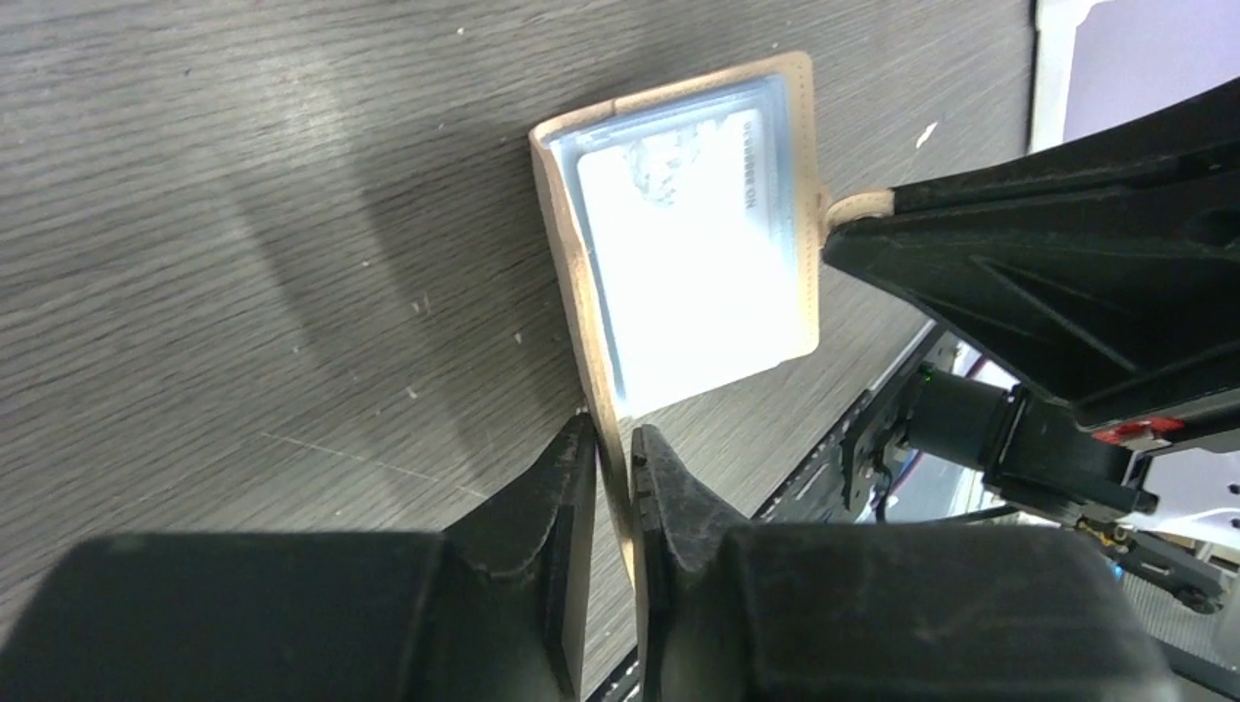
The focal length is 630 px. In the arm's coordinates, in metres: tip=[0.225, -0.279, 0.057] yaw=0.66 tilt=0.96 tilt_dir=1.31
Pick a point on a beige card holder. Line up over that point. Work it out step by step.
Beige card holder: at (790, 65)
Where the gripper would land: (493, 383)
Gap right in the picture ≈ 0.061 m
Gap up in the picture ≈ 0.082 m
Picture right, in the arm's axes = (cos(yaw), sin(yaw)) = (cos(0.66), sin(0.66)) = (0.790, 0.613)
Picture up, in the arm's axes = (-sin(yaw), cos(yaw)) = (-0.613, 0.790)
Move = gap right * picture right + gap up * picture up = 0.061 * (0.790, 0.613) + 0.082 * (-0.613, 0.790) = (-0.002, 0.102) m
Target = tip + move = (0.225, -0.279) + (-0.002, 0.102) = (0.223, -0.177) m
Distance to move = sqrt((-0.002)^2 + 0.102^2) = 0.102 m
Lined up already (within 0.02 m)? 0.102 >= 0.02, so no
